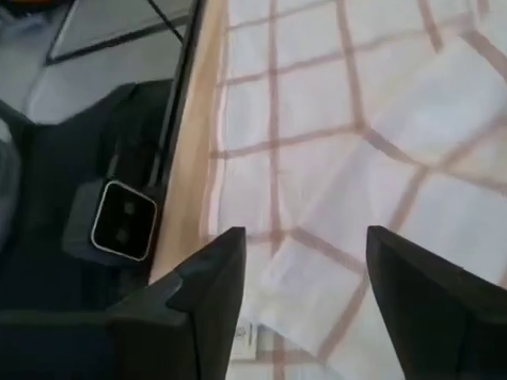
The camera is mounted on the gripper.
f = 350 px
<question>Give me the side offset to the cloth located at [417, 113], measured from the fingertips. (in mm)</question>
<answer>right 72 mm</answer>
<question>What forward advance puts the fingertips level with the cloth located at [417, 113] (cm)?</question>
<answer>10.8 cm</answer>
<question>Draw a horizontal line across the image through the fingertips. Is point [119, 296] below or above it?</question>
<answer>below</answer>
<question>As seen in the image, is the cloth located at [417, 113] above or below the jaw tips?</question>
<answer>above</answer>
